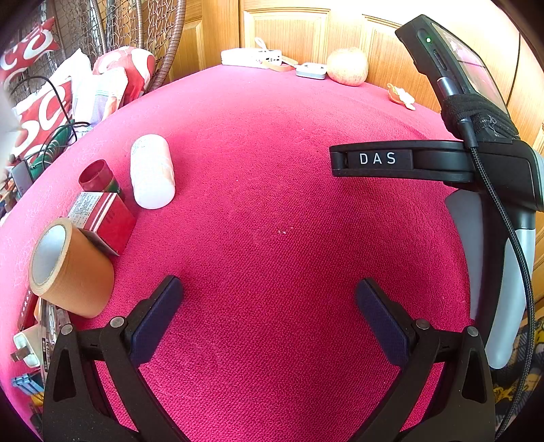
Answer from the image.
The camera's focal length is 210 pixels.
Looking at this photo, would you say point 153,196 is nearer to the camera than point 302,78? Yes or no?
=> Yes.
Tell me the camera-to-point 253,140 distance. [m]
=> 0.196 m.
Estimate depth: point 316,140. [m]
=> 0.199 m.
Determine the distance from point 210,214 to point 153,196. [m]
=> 0.045 m.
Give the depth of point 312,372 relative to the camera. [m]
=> 0.086 m.
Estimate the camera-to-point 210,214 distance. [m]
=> 0.143 m.
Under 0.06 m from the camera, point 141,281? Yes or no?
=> No.
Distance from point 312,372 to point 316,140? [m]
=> 0.198 m.
